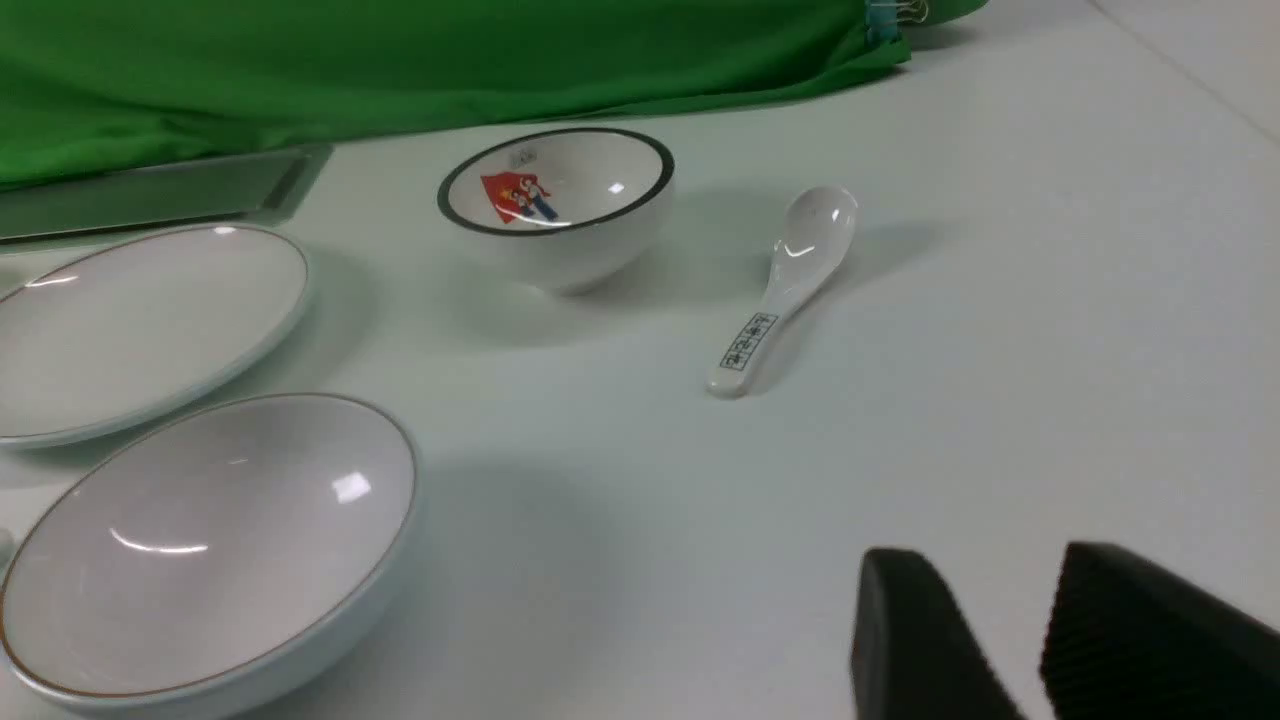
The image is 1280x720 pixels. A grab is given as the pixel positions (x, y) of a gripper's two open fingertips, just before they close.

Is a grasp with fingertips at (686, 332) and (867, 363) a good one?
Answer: No

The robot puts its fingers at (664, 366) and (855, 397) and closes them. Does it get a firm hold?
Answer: No

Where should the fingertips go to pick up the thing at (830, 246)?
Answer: [[753, 248], [872, 264]]

